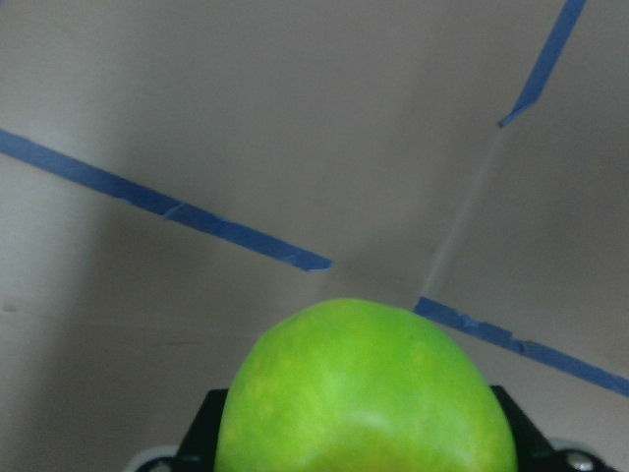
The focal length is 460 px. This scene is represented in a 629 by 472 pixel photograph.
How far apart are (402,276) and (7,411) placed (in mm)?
190

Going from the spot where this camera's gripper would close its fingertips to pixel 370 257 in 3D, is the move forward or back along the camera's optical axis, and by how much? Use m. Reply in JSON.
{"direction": "forward", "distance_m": 0.056}

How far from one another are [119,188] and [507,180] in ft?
0.59

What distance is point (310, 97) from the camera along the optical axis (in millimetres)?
201

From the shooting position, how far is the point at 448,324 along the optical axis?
228 mm

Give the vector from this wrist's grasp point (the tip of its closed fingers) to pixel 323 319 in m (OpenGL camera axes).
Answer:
(-0.010, 0.028, -0.003)

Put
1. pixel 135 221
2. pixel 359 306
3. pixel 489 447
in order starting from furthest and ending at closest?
pixel 135 221 → pixel 359 306 → pixel 489 447

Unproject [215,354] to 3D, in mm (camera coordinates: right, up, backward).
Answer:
(-47, -54, -212)

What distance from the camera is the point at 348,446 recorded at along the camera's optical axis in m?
0.13

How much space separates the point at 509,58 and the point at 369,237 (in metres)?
0.11

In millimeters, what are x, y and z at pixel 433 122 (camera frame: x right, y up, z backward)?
(54, 54, -212)

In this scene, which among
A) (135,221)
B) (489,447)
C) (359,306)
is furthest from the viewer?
(135,221)

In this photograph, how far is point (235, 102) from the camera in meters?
0.20

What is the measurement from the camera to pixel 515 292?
0.23 meters

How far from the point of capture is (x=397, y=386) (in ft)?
0.46

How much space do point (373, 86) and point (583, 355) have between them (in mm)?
180

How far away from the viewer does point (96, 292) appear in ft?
0.66

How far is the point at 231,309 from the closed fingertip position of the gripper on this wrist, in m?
0.08

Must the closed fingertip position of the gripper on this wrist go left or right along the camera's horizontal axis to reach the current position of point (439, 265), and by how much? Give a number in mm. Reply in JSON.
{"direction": "right", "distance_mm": 47}

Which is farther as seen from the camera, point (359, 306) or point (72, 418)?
point (72, 418)

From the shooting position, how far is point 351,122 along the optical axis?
206 millimetres

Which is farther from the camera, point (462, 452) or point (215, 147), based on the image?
point (215, 147)

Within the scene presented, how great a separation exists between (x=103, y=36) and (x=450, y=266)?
0.605 ft

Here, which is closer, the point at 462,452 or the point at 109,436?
the point at 462,452

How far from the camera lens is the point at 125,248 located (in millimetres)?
200

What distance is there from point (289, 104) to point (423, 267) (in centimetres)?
9.9

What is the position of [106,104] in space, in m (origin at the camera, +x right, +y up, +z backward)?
(-0.088, 0.055, -0.190)
